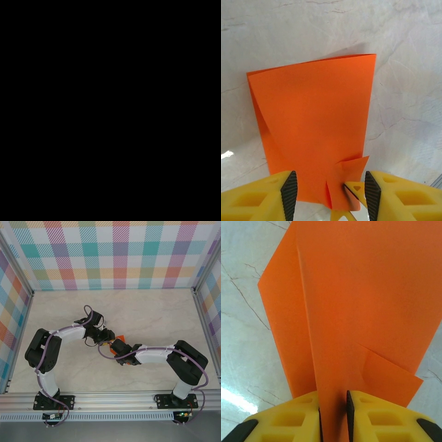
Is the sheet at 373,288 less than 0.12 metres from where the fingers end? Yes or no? yes
